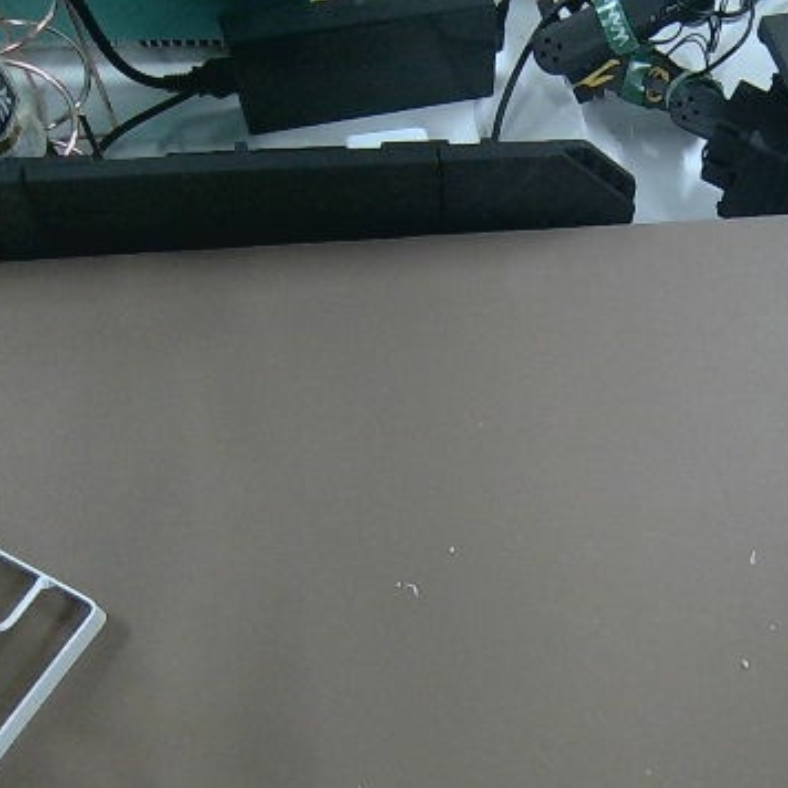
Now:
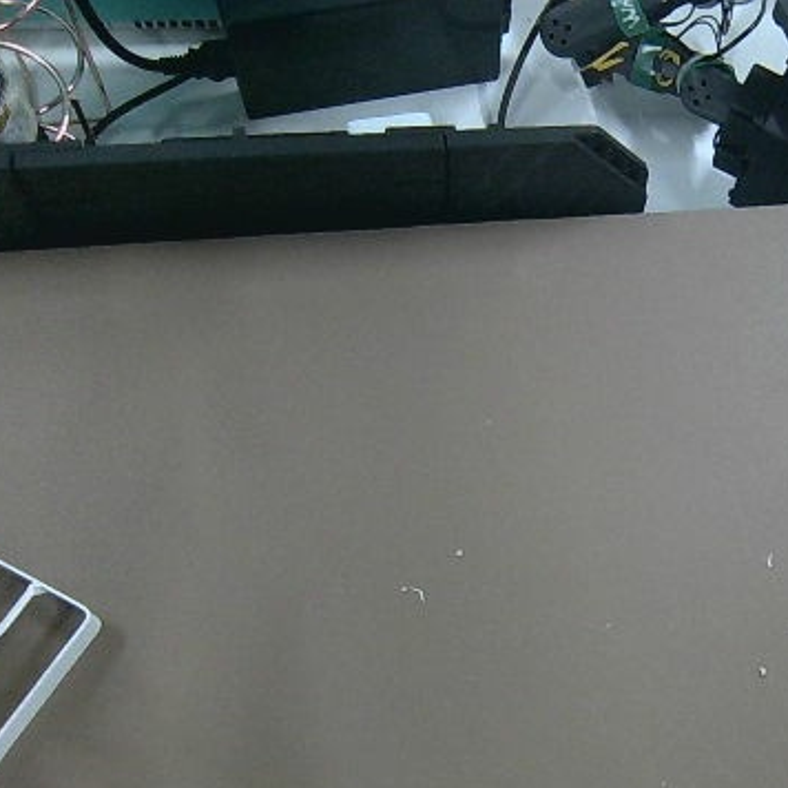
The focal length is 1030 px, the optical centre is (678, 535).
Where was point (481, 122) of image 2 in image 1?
[475, 137]
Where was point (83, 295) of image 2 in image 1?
[89, 303]
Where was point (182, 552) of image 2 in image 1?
[184, 549]
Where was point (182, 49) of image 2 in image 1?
[186, 67]
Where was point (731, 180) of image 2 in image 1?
[718, 192]
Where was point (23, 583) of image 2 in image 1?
[32, 577]
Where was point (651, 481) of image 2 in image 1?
[638, 481]
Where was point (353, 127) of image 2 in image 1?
[350, 141]
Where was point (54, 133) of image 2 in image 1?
[62, 148]
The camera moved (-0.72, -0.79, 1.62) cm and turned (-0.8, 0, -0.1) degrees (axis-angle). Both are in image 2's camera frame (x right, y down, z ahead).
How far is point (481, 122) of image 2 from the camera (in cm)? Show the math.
In image 1: (475, 137)
Lens distortion: small
Without the rotation = (475, 137) rotated by (0.8, 0, 0.1) degrees = (475, 120)
Disparity in x = 475 - 481 = -6 px, too small to triangulate
Estimated depth ≈ 67.7 cm
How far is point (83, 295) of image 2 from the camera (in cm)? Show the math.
In image 1: (89, 303)
Lens distortion: small
Without the rotation = (89, 303) rotated by (0.8, 0, 0.1) degrees = (87, 287)
Disparity in y = 287 - 295 = -8 px, too small to triangulate
Estimated depth ≈ 47.4 cm
